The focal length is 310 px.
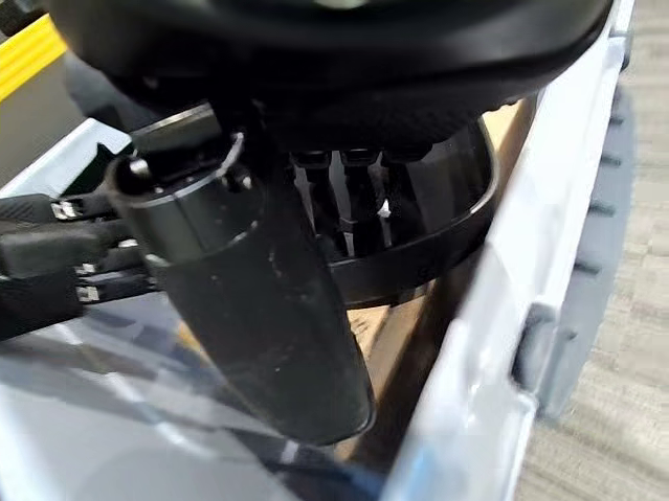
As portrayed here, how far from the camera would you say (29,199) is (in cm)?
14.9

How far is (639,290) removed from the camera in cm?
59.3

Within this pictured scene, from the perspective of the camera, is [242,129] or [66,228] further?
[66,228]

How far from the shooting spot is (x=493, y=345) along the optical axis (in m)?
0.104

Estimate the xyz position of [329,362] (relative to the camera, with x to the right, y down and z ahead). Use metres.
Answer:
(-0.001, 0.024, 0.067)

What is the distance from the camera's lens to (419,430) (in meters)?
0.087

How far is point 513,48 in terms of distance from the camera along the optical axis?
4.6cm

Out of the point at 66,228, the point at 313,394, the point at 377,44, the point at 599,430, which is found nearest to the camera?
the point at 377,44

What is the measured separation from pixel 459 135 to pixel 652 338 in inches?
26.47

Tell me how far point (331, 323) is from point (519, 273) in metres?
0.085

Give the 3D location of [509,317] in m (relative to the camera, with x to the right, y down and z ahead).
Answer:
(0.060, 0.023, 0.108)

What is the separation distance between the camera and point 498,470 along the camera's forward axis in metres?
0.092

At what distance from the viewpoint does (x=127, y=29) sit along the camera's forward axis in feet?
0.144

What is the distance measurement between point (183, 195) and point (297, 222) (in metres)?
0.019

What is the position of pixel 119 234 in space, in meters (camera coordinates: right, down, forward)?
(-0.091, -0.007, 0.134)

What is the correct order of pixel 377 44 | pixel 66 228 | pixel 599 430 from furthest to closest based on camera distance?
pixel 599 430 → pixel 66 228 → pixel 377 44

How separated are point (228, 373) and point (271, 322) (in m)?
0.018

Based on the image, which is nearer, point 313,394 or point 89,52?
point 89,52

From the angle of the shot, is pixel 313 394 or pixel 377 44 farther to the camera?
pixel 313 394

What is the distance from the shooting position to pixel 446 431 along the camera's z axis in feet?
0.290

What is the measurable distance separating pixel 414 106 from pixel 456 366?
0.076 m

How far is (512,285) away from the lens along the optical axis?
113 millimetres

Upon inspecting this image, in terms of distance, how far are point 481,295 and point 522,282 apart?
0.064 ft
